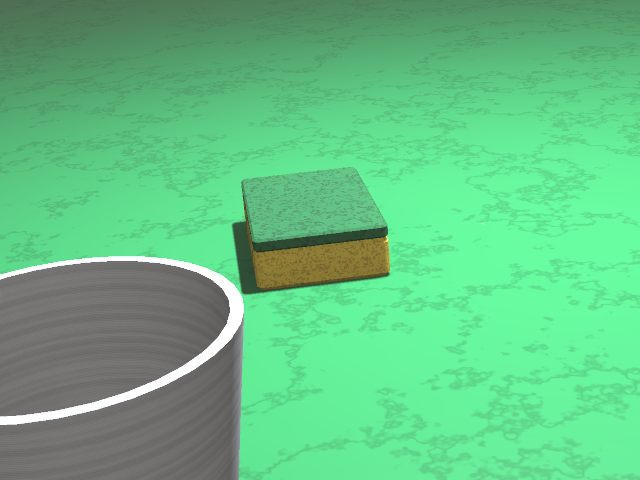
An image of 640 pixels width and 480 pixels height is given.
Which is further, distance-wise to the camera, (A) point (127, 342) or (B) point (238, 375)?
(A) point (127, 342)

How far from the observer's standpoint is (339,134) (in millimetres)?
678

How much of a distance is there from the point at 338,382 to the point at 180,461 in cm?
16.8

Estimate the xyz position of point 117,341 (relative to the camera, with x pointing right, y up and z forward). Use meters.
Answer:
(-0.051, -0.025, 0.257)

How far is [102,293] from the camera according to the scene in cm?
25.4

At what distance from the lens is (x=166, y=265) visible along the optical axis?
0.811ft

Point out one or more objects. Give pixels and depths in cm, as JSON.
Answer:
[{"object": "sponge", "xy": [314, 228], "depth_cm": 44.5}]

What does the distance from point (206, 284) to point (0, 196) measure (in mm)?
406

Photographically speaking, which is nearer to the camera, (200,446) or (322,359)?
(200,446)

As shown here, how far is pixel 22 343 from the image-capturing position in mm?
252

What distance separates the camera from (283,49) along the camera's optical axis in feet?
3.221

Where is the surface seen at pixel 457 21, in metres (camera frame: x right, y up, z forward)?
(0.141, 0.224, 1.051)

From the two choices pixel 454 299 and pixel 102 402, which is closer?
pixel 102 402

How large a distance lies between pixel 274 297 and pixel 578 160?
0.762 ft

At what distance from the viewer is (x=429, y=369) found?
0.369m

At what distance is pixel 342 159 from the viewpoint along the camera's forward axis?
24.55 inches

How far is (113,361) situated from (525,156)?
1.282 feet

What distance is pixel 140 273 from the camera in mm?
251
